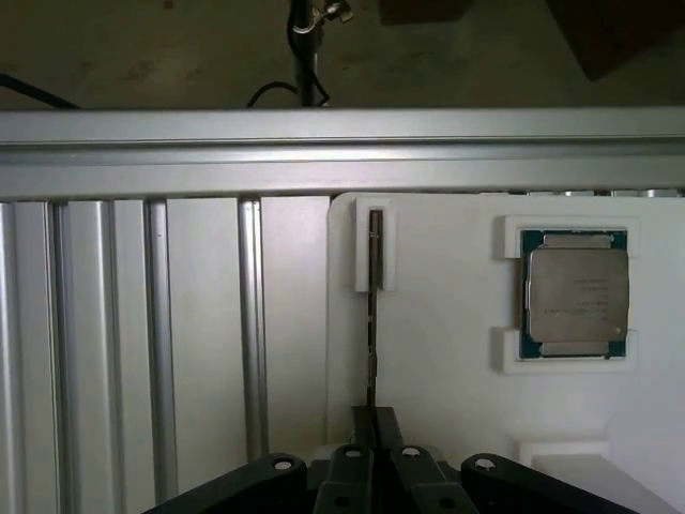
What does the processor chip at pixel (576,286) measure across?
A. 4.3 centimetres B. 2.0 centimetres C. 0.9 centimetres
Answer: A. 4.3 centimetres
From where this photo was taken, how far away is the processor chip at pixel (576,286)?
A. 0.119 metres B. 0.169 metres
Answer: B. 0.169 metres
